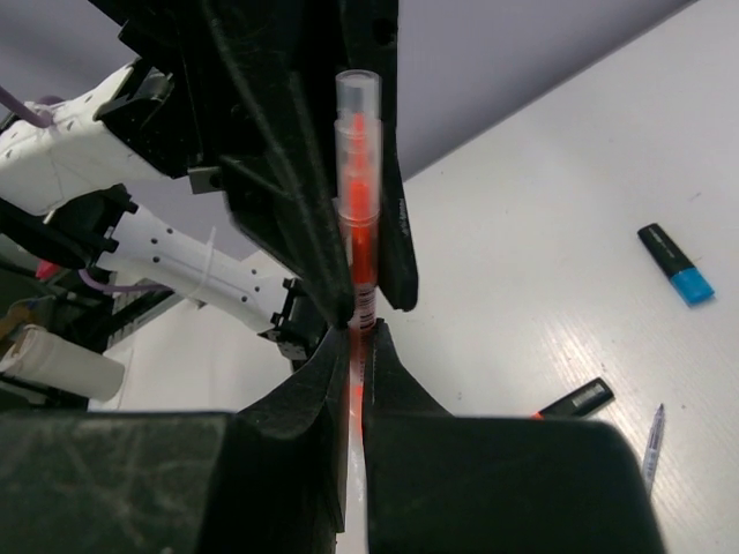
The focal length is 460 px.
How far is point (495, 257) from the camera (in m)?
0.612
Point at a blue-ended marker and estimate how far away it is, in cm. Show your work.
Pixel: (673, 262)
Endpoints: (644, 227), (703, 300)
Span in pixels = √((703 − 644)² + (300 − 227)²) = 94 px
Real span ≈ 10.3 cm
Depth = focal length × real span ÷ span in pixels = 460 × 10.3 ÷ 94 = 50.4 cm
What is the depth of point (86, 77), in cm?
61.2
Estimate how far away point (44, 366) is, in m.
0.762
